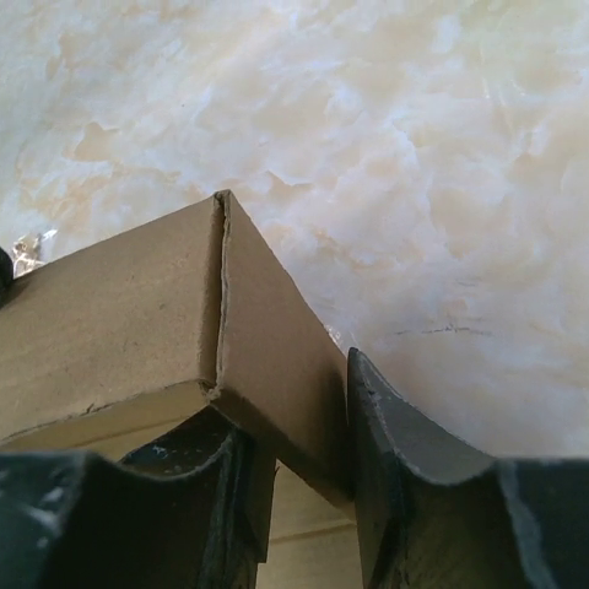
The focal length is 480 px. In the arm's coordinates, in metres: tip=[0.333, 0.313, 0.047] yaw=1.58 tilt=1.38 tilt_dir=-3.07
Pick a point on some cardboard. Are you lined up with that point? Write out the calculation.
Cardboard: at (178, 315)
Where the gripper would land if lowered vertically: (315, 363)
Error right in the picture ≈ -0.005 m
Error up in the picture ≈ -0.012 m, ignoring height (the point only appears above the landing spot because of the viewpoint)
Picture right, in the arm's axes = (cos(yaw), sin(yaw)) = (cos(1.58), sin(1.58)) = (-0.009, 1.000)
Picture up, in the arm's axes = (-sin(yaw), cos(yaw)) = (-1.000, -0.009)
Move = error right * picture right + error up * picture up = -0.005 * (-0.009, 1.000) + (-0.012) * (-1.000, -0.009) = (0.012, -0.005) m
New position = tip + move = (0.333, 0.313) + (0.012, -0.005) = (0.345, 0.308) m
Distance to move = sqrt(0.012^2 + (-0.005)^2) = 0.013 m
Lined up (within 0.02 m)? 0.013 < 0.02, so yes
